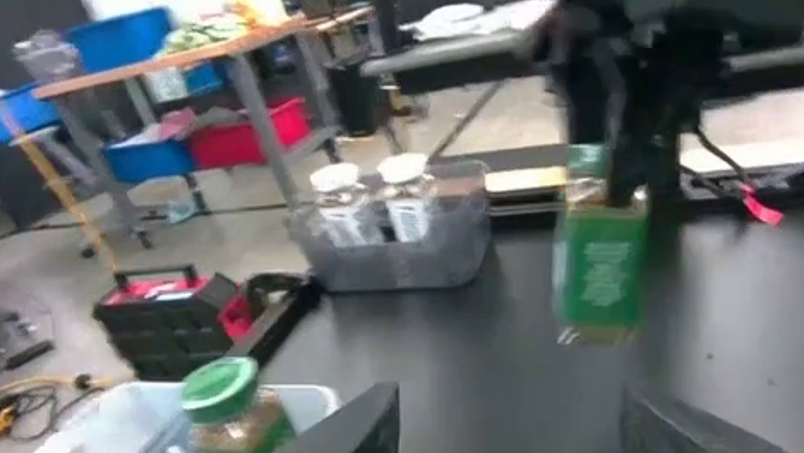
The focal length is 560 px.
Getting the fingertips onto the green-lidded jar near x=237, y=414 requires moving 14 cm to the left, 11 cm down and 17 cm forward.
